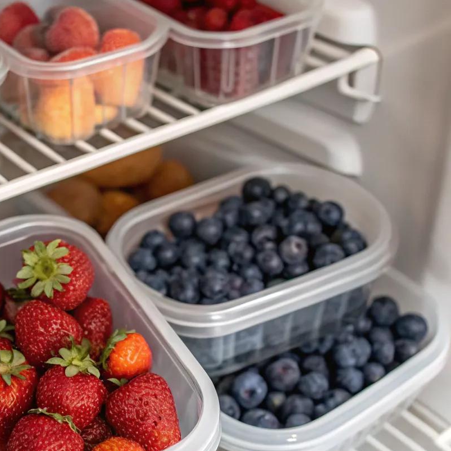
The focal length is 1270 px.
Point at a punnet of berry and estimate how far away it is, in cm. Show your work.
Pixel: (245, 245)
Endpoints: (133, 269), (349, 223)
Span in pixels = sqrt((349 - 133)^2 + (269 - 223)^2) = 221 px
Actual span ≈ 10.8 cm
Depth = focal length * actual span / span in pixels = 1270 * 10.8 / 221 = 62.1 cm
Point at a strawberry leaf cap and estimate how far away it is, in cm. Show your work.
Pixel: (44, 269)
Endpoints: (32, 295), (58, 240)
Span in pixels = sqrt((58 - 32)^2 + (295 - 240)^2) = 61 px
Actual span ≈ 2.6 cm
Depth = focal length * actual span / span in pixels = 1270 * 2.6 / 61 = 54.1 cm
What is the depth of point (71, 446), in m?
0.480
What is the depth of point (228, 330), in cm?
57.7
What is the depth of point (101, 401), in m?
0.504
